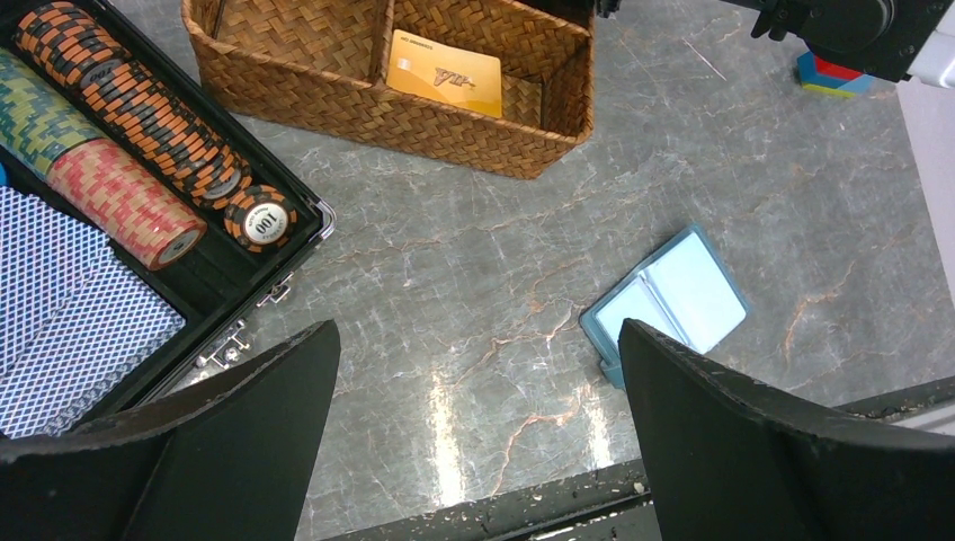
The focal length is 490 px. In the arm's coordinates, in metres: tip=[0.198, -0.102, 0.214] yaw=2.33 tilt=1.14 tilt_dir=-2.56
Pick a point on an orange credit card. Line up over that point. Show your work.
Orange credit card: at (439, 72)
Going straight down, the gripper lands at: (371, 362)
Error right in the picture ~ 0.035 m
Error up in the picture ~ 0.217 m
Picture right, in the arm's axes = (cos(yaw), sin(yaw)) = (cos(2.33), sin(2.33)) = (-0.688, 0.725)
Picture up, in the arm's axes = (-sin(yaw), cos(yaw)) = (-0.725, -0.688)
Move = error right * picture right + error up * picture up = 0.035 * (-0.688, 0.725) + 0.217 * (-0.725, -0.688) = (-0.181, -0.124) m
New position = tip + move = (0.198, -0.102) + (-0.181, -0.124) = (0.017, -0.226) m
Length of the move = sqrt((-0.181)**2 + (-0.124)**2) = 0.219 m
Lined up before the move (within 0.02 m)? 0.219 >= 0.02, so no
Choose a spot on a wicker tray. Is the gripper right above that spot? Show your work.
Wicker tray: at (310, 50)
Going straight down, the gripper lands at: (371, 362)
Error right in the picture ~ -0.058 m
Error up in the picture ~ 0.226 m
Picture right, in the arm's axes = (cos(yaw), sin(yaw)) = (cos(2.33), sin(2.33)) = (-0.688, 0.725)
Picture up, in the arm's axes = (-sin(yaw), cos(yaw)) = (-0.725, -0.688)
Move = error right * picture right + error up * picture up = -0.058 * (-0.688, 0.725) + 0.226 * (-0.725, -0.688) = (-0.124, -0.198) m
New position = tip + move = (0.198, -0.102) + (-0.124, -0.198) = (0.074, -0.300) m
Length of the move = sqrt((-0.124)**2 + (-0.198)**2) = 0.234 m
Lined up (within 0.02 m)? 0.234 >= 0.02, so no
